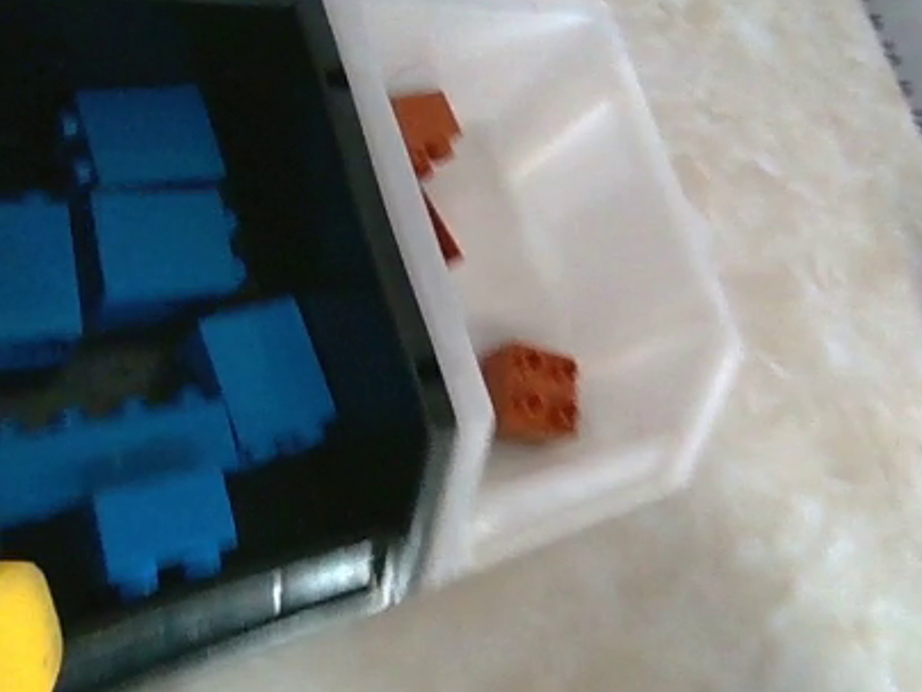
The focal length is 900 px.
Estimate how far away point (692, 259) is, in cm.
31.4
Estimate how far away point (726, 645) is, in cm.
36.3
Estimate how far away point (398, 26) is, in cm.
28.9
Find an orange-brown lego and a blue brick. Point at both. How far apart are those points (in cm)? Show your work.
Orange-brown lego: pixel (532, 382), depth ≈ 32.7 cm
Blue brick: pixel (167, 519), depth ≈ 21.9 cm
Offset in the image plane ≈ 9.6 cm
Depth offset = 32.7 - 21.9 = 10.8 cm
Straight-line distance = √(offset in the image plane² + depth offset²) = √(9.6² + 10.8²) = 14.4 cm
